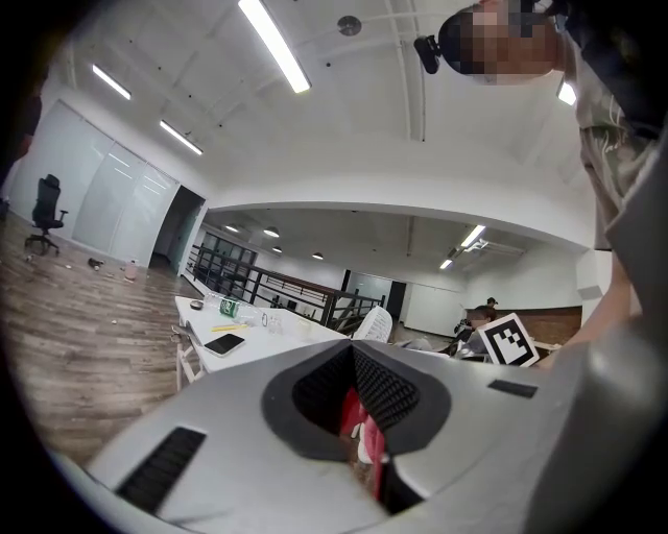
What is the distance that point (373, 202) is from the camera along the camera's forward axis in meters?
1.855

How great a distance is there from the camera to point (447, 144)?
5.636 ft

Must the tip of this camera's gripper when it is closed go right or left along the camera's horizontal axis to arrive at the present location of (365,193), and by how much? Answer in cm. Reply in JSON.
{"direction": "right", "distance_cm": 21.5}

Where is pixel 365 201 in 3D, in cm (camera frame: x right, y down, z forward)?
(21.7, -72.0, 189.6)

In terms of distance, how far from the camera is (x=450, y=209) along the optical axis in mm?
1521

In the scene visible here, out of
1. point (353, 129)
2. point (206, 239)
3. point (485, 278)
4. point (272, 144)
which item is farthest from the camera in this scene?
point (206, 239)

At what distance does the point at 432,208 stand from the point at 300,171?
2247 mm

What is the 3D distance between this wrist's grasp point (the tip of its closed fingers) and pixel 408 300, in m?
6.280

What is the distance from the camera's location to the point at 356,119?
2.015 meters

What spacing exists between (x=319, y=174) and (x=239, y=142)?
2.671 metres

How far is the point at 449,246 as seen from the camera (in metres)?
4.700

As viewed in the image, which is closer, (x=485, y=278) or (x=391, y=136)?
(x=391, y=136)

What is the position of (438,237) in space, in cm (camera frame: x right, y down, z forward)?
(282.3, -67.3, 447.7)

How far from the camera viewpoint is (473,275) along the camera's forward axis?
485.9 centimetres

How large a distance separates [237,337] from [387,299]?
6.024 metres

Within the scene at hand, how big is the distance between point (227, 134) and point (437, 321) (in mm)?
8580

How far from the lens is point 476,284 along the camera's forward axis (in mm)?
4580

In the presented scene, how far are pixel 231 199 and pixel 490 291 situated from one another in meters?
7.610

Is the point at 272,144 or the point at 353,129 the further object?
the point at 272,144

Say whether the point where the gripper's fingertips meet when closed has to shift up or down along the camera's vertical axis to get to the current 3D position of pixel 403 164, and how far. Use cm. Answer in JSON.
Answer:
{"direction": "up", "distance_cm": 134.4}

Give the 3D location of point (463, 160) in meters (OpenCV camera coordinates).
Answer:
(1.553, -1.334, 1.603)

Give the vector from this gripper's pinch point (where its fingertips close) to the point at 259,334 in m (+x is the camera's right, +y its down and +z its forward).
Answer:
(-0.375, 0.259, 0.445)

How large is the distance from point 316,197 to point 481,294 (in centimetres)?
562.4

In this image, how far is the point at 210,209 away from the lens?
3510 millimetres

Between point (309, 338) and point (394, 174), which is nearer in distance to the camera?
point (309, 338)

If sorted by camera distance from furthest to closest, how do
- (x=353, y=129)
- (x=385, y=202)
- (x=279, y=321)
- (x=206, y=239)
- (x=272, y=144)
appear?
(x=206, y=239)
(x=272, y=144)
(x=353, y=129)
(x=385, y=202)
(x=279, y=321)

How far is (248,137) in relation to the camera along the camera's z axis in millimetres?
2646
